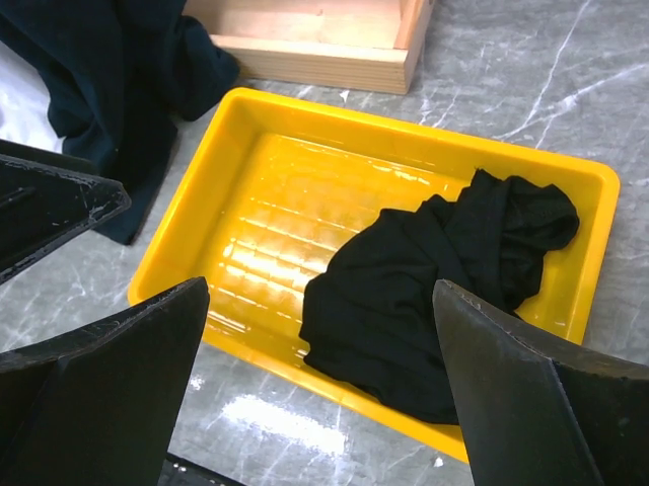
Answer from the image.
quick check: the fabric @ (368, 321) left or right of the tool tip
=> Right
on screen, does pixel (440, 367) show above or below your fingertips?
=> Below
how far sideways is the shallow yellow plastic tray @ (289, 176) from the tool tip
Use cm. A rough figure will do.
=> 4 cm to the left
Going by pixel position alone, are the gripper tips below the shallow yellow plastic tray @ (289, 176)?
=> Yes
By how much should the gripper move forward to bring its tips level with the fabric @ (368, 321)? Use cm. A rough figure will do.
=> 8 cm
